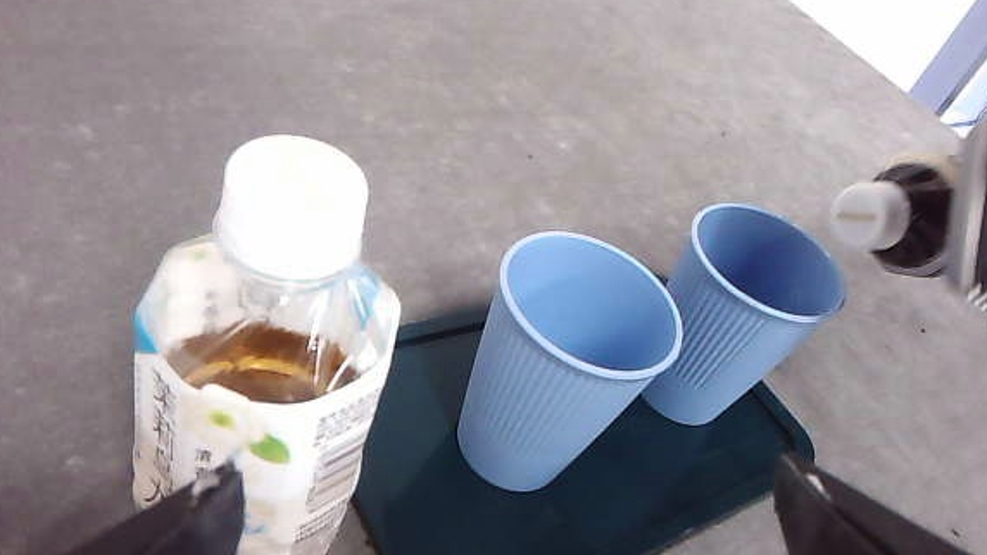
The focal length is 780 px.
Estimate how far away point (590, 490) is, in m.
0.40
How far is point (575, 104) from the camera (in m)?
0.68
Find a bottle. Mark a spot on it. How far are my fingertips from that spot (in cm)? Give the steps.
Where the fingertips would meet: pixel (517, 481), depth ~ 12.3 cm
Bottle: pixel (266, 326), depth ~ 18.3 cm
Ahead = object depth - fingertip depth = 18.3 - 12.3 = 6.0 cm
Right of the fingertips ~ -5.8 cm
Down from the fingertips ~ -2.2 cm
Straight-line distance = sqrt(ahead**2 + right**2 + down**2) = sqrt(6.0**2 + (-5.8)**2 + (-2.2)**2) = 8.6 cm
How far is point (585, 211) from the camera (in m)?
0.57
